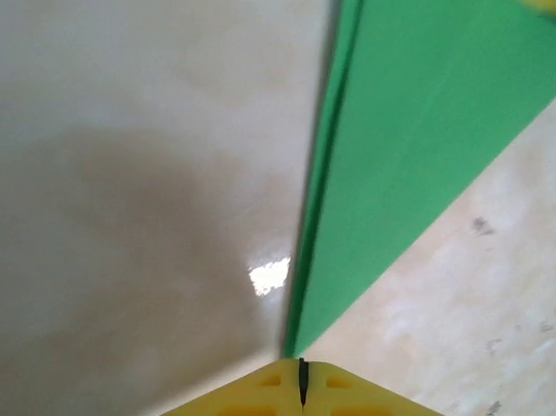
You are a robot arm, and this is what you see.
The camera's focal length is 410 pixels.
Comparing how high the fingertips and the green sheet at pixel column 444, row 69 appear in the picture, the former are lower.
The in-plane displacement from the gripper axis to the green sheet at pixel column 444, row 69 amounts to 3.6 cm to the right and 6.5 cm up.
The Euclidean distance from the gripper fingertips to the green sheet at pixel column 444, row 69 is 8.6 cm.
